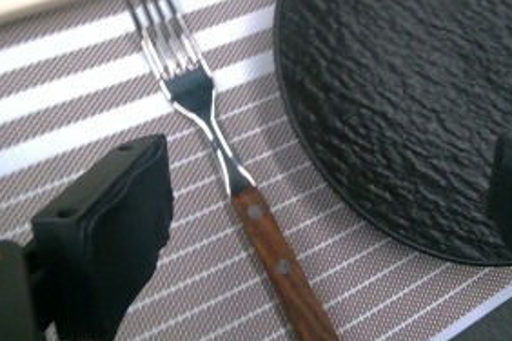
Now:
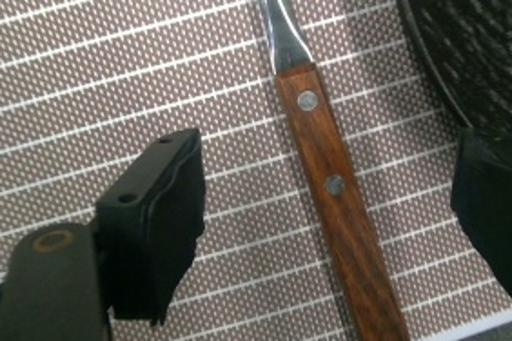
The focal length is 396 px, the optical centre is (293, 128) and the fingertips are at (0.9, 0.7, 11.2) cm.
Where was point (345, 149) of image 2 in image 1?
[288, 242]
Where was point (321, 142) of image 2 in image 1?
[268, 238]
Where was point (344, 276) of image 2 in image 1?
[301, 336]
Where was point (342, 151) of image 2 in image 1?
[284, 243]
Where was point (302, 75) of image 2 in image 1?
[249, 195]
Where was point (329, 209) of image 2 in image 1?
[282, 286]
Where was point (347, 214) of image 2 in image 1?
[295, 287]
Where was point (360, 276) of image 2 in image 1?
[313, 332]
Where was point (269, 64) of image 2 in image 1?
[226, 191]
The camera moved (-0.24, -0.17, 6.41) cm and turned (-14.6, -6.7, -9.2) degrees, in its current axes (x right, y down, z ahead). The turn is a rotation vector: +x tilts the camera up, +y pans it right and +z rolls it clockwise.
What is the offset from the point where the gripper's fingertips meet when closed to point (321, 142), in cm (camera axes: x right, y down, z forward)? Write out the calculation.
Match in image 1: (268, 238)
Lens distortion: small
Without the rotation = (268, 238) rotated by (14.6, 6.7, 9.2) degrees = (306, 133)
Shift in x = 306 − 321 = -15 px
Pixels from centre = 306 − 293 = 13 px
Depth = (focal length × move right − pixels from centre × move ahead) ÷ shift = (396 × (-0.24) − 13 × 6.41) ÷ (-15) = (-95.04 − 83.33) ÷ (-15) = -178.37 ÷ (-15) = 11.9 cm
Right of the camera = (x − centre x) × depth ÷ focal length = (321 − 293) × 11.9 ÷ 396 = 0.8 cm
Down from the camera = (y − centre y) × depth ÷ focal length = (142 − 128) × 11.9 ÷ 396 = 0.4 cm
From the fingertips = (right, down, depth) − fingertips = (0.8, 0.4, 11.9) − (0.9, 0.7, 11.2) = (-0.1, -0.3, 0.7) cm
If I closed now, would that point be between the fingertips? maybe
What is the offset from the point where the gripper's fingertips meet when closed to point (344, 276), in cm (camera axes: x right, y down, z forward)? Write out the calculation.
Match in image 1: (301, 336)
Lens distortion: small
Without the rotation = (301, 336) rotated by (14.6, 6.7, 9.2) degrees = (322, 223)
Shift in y = 223 − 276 = -53 px
Pixels from centre = 223 − 128 = 95 px
Depth = (focal length × move down − pixels from centre × move ahead) ÷ shift = (396 × (-0.17) − 95 × 6.41) ÷ (-53) = (-67.32 − 608.95) ÷ (-53) = -676.27 ÷ (-53) = 12.8 cm
Right of the camera = (x − centre x) × depth ÷ focal length = (344 − 293) × 12.8 ÷ 396 = 1.6 cm
Down from the camera = (y − centre y) × depth ÷ focal length = (276 − 128) × 12.8 ÷ 396 = 4.8 cm
From the fingertips = (right, down, depth) − fingertips = (1.6, 4.8, 12.8) − (0.9, 0.7, 11.2) = (0.7, 4.1, 1.6) cm
If I closed now, would that point be between the fingertips? no
